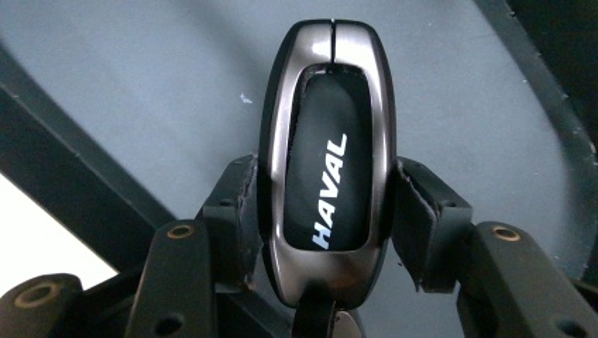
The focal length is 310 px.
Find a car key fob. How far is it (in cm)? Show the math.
Location: (326, 137)
Opposite edges: (323, 293), (330, 19)
Apparent size = √((330 − 323)² + (293 − 19)²) = 274 px
True size ≈ 7.3 cm
Depth = focal length × true size ÷ apparent size = 310 × 7.3 ÷ 274 = 8.3 cm
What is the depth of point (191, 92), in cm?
10.8
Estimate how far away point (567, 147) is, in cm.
12.6
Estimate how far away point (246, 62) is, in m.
0.108
